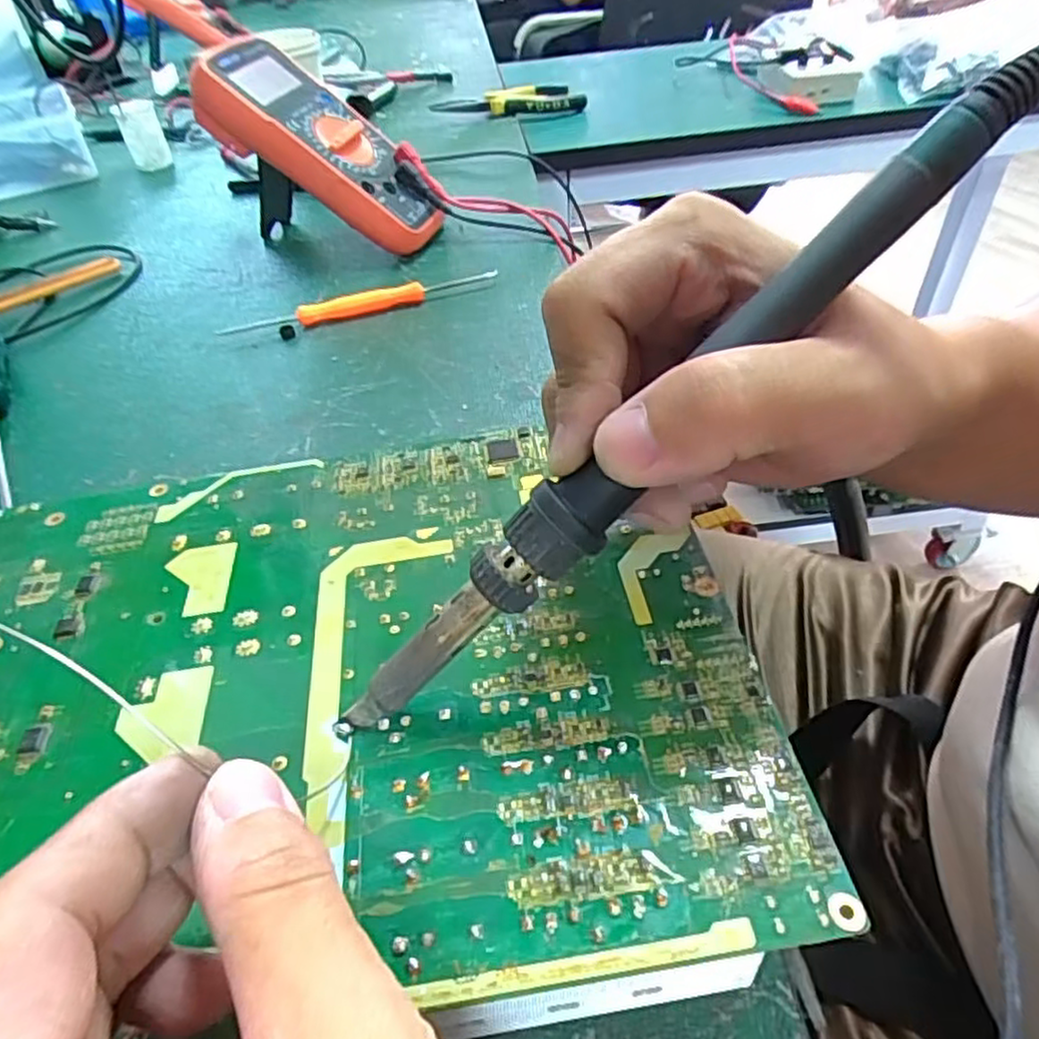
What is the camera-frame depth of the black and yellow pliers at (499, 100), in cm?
72.2
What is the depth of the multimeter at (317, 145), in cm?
48.6
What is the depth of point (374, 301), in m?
0.439
